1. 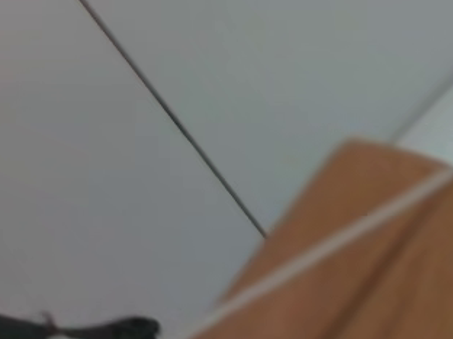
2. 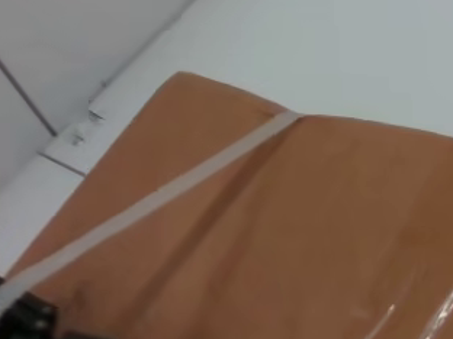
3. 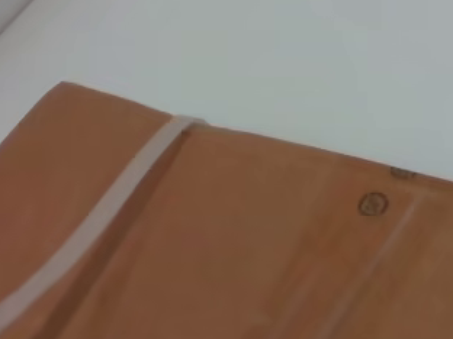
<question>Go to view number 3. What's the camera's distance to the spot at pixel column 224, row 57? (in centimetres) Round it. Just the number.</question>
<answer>66</answer>
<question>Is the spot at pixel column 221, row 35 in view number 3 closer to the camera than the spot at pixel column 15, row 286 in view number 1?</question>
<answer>yes</answer>
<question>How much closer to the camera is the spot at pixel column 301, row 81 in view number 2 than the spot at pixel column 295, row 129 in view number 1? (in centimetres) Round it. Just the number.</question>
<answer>20</answer>
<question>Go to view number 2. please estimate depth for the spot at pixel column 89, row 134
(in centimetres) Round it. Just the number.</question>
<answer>85</answer>
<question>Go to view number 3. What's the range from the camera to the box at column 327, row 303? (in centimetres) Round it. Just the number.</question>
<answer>39</answer>
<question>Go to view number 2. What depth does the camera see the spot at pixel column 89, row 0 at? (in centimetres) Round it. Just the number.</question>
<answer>86</answer>
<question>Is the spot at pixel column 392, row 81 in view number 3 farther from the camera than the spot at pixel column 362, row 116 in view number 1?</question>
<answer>no</answer>
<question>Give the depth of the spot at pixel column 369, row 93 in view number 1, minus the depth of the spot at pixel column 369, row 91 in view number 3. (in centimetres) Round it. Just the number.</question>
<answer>37</answer>
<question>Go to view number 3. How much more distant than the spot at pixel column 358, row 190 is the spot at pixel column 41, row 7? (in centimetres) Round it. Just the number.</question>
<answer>44</answer>
